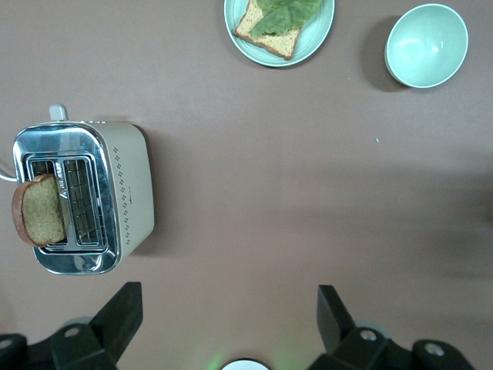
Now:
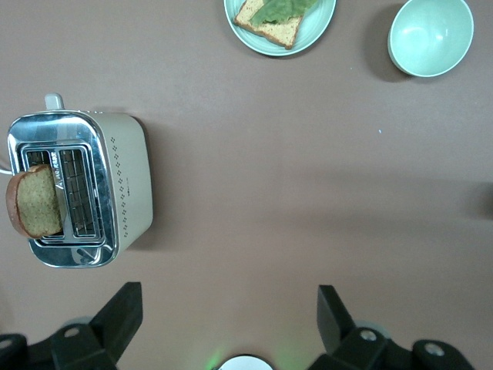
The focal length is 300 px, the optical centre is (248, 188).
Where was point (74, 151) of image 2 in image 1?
[78, 161]
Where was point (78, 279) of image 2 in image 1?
[81, 284]
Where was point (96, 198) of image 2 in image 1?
[99, 207]
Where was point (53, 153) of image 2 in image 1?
[57, 163]
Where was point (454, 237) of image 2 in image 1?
[451, 244]
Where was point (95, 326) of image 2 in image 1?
on the gripper
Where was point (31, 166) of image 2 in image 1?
[36, 175]
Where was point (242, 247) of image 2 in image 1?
[241, 253]
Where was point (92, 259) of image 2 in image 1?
[95, 265]
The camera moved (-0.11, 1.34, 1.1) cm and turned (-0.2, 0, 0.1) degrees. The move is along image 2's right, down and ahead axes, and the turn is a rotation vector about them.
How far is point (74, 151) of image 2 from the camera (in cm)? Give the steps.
Same point in image 1: (78, 161)
Lens distortion: small
Without the rotation = (78, 161) rotated by (0.2, 0, -0.1) degrees = (78, 160)
Shift in y = 160 - 151 = 9 px, too small to triangulate
Depth ~ 45.6 cm
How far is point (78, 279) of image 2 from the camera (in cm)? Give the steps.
Same point in image 1: (81, 284)
Lens distortion: small
Without the rotation = (81, 284) rotated by (0.2, 0, -0.1) degrees = (81, 283)
Shift in y = 283 - 279 = 4 px, too small to triangulate
Depth ~ 68.4 cm
